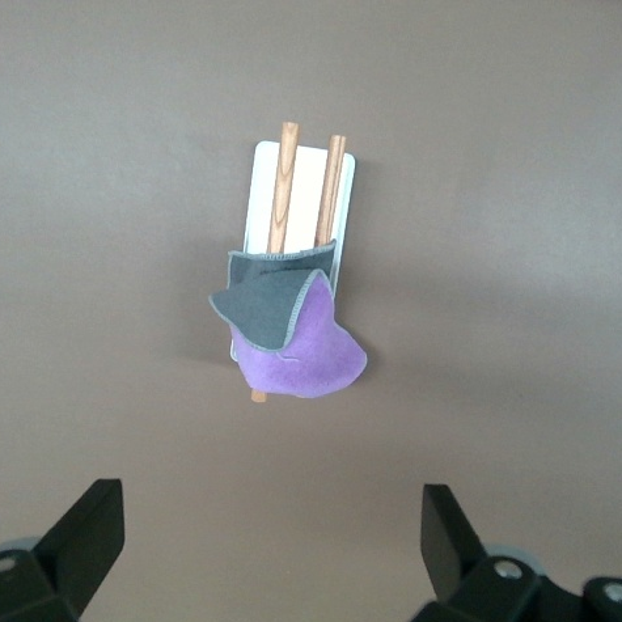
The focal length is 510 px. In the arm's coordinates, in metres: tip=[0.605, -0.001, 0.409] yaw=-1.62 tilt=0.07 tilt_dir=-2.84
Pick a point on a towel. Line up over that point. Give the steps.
Towel: at (303, 356)
Going straight down, the gripper lands at: (287, 345)
Gap right in the image ≈ 0.014 m
Gap up in the image ≈ -0.015 m
Image right, in the arm's axes = (cos(yaw), sin(yaw)) = (cos(-1.62), sin(-1.62)) = (-0.049, -0.999)
Image up, in the arm's axes = (-sin(yaw), cos(yaw)) = (0.999, -0.049)
Move = gap right × image right + gap up × image up = 0.014 × (-0.049, -0.999) + (-0.015) × (0.999, -0.049) = (-0.016, -0.013) m
New position = tip + move = (0.605, -0.001) + (-0.016, -0.013) = (0.589, -0.014) m
Distance to move = √((-0.016)² + (-0.013)²) = 0.021 m
Lined up already (within 0.02 m)? 0.021 ≥ 0.02, so no
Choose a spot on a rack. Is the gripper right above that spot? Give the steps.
Rack: at (263, 190)
Going straight down, the gripper lands at: (287, 345)
Gap right in the image ≈ -0.023 m
Gap up in the image ≈ 0.142 m
Image right, in the arm's axes = (cos(yaw), sin(yaw)) = (cos(-1.62), sin(-1.62)) = (-0.049, -0.999)
Image up, in the arm's axes = (-sin(yaw), cos(yaw)) = (0.999, -0.049)
Move = gap right × image right + gap up × image up = -0.023 × (-0.049, -0.999) + 0.142 × (0.999, -0.049) = (0.143, 0.016) m
New position = tip + move = (0.605, -0.001) + (0.143, 0.016) = (0.748, 0.015) m
Distance to move = √(0.143² + 0.016²) = 0.144 m
Lined up (within 0.02 m)? 0.144 ≥ 0.02, so no
